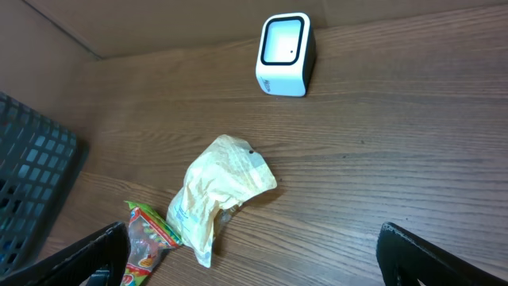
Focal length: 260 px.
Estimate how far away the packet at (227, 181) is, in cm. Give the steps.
Real span ≈ 18.3 cm
Endpoints: (181, 237), (253, 151)
Span in pixels = √((253 − 181)² + (237 − 151)²) = 112 px
Distance = focal length × real span ÷ span in pixels = 260 × 18.3 ÷ 112 = 42.5 cm
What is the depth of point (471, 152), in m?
0.329
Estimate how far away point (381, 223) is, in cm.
33.9
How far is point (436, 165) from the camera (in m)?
0.340
